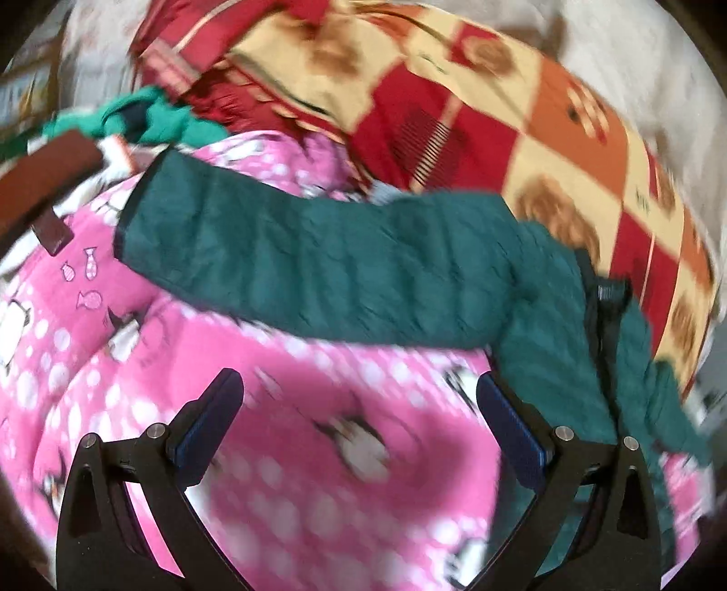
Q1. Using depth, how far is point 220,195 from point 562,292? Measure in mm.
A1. About 403 mm, straight-line.

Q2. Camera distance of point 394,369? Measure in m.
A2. Depth: 0.186 m.

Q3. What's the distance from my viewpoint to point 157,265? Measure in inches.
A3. I'd say 5.8 in.

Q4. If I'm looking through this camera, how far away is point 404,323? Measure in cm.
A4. It's 21.3 cm away.

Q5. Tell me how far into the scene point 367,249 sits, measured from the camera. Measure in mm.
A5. I'd estimate 234 mm.

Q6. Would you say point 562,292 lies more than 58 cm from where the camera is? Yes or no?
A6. No

